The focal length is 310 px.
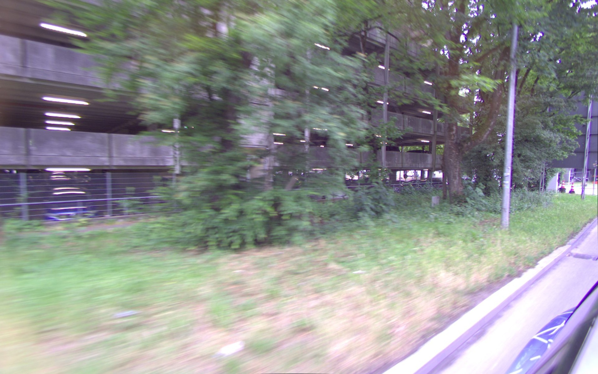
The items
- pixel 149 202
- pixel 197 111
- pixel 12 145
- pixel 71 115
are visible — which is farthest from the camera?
pixel 71 115

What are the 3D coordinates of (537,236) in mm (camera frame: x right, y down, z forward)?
(5203, 1099, 6647)

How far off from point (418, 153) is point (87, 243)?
24272 mm

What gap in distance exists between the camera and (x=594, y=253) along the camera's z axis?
6646 mm

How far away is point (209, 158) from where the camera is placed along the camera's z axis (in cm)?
602

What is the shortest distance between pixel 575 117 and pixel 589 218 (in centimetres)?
780

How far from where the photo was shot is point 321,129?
506 centimetres

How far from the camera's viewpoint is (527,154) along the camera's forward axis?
13893 millimetres

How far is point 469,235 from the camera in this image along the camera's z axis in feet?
23.3

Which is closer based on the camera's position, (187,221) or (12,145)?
(187,221)

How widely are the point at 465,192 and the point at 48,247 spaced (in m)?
14.1

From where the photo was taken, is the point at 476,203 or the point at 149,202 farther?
the point at 476,203

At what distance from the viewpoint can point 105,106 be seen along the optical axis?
51.8 feet

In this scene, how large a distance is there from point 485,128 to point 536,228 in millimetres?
5445

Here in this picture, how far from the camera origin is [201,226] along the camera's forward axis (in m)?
6.26

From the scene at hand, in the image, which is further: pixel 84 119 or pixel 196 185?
pixel 84 119

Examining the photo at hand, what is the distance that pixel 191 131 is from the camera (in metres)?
5.89

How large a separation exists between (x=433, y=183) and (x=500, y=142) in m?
12.6

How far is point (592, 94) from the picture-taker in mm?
14955

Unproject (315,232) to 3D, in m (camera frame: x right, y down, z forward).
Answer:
(0.62, 1.39, 9.15)

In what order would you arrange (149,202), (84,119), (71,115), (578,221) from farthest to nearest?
(84,119) → (71,115) → (578,221) → (149,202)

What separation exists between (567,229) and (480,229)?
7.63 ft

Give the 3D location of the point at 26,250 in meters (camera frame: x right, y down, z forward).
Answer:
(-5.63, 1.35, 6.47)
